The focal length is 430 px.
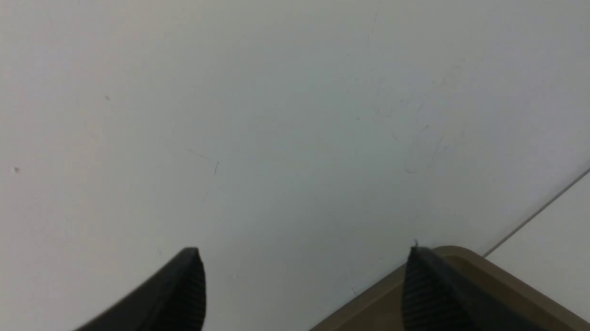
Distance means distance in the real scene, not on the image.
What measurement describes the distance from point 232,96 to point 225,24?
0.04 meters

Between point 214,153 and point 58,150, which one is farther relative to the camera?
point 214,153

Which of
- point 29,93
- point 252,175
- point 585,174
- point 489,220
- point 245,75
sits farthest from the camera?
point 585,174

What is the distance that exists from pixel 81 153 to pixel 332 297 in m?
0.28

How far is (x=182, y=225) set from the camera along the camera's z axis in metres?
0.29

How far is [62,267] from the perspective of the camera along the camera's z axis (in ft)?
0.83

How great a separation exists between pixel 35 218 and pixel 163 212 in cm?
7.2

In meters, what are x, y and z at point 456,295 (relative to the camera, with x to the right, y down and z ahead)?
(0.033, 0.027, 0.088)

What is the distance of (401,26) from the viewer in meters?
0.34

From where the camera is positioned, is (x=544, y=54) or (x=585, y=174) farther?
(x=585, y=174)

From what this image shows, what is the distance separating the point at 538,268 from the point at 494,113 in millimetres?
216

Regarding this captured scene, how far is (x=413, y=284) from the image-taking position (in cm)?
10.9

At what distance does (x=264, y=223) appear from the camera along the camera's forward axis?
33.7 cm

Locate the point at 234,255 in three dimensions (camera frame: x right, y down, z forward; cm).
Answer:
(-4.7, 6.9, 33.0)

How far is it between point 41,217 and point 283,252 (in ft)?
0.61

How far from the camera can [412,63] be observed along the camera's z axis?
36.7cm

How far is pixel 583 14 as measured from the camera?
50.0 centimetres

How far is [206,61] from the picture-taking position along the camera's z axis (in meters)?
0.26

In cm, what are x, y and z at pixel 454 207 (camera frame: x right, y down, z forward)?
(18.4, 4.9, 49.8)

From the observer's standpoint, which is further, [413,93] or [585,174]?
[585,174]

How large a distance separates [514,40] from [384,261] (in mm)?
264

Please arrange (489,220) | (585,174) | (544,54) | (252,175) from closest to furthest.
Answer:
(252,175) → (544,54) → (489,220) → (585,174)

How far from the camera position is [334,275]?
0.41 m
